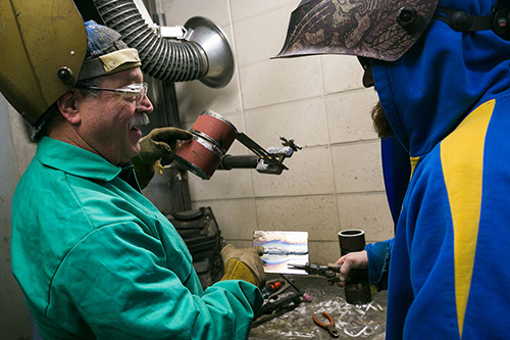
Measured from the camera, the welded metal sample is 5 feet away.
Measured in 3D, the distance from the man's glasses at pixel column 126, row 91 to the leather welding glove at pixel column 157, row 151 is 1 foot.
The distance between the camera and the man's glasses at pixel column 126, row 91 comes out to 3 feet.
